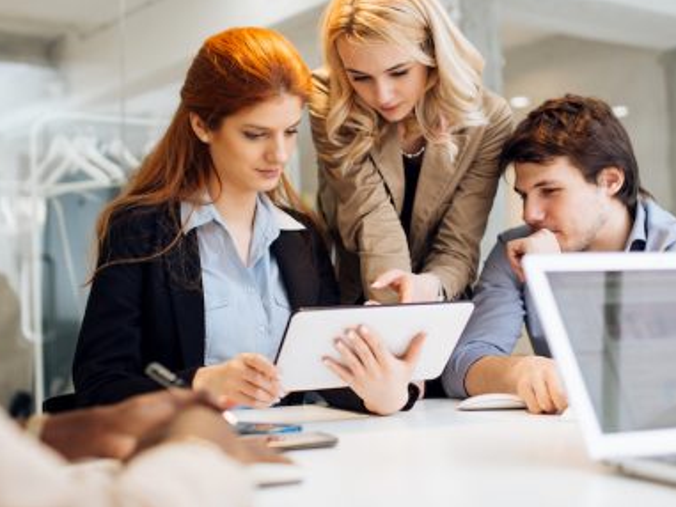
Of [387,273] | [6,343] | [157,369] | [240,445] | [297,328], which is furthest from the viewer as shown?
[6,343]

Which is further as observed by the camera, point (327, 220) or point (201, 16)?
point (201, 16)

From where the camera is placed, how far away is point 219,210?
6.78 feet

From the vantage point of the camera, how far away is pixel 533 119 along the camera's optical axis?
7.29ft

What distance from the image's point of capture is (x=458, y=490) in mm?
1010

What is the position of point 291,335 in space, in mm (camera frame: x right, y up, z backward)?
(-67, -120, -1527)

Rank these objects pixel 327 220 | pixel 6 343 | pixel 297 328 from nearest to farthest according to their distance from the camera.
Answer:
pixel 297 328
pixel 327 220
pixel 6 343

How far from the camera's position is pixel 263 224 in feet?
6.76

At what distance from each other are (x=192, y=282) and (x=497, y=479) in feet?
3.26

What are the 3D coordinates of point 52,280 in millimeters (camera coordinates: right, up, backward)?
(-862, -83, -3175)

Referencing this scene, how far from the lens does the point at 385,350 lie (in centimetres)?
162

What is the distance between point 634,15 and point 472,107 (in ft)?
4.76

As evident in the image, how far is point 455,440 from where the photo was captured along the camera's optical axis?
134 cm

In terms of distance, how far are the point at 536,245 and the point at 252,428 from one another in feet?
2.76

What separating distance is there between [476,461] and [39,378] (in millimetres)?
2223

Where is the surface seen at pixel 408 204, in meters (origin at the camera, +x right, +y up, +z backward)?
(0.16, 0.11, -2.34)

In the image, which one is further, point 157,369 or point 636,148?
point 636,148

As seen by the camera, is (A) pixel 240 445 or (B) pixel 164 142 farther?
(B) pixel 164 142

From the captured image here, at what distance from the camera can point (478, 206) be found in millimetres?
2287

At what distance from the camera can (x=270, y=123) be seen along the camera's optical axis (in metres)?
1.99

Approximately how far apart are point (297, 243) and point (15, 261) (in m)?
1.33

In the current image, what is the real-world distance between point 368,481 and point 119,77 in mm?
2476

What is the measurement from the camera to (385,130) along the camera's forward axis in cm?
232
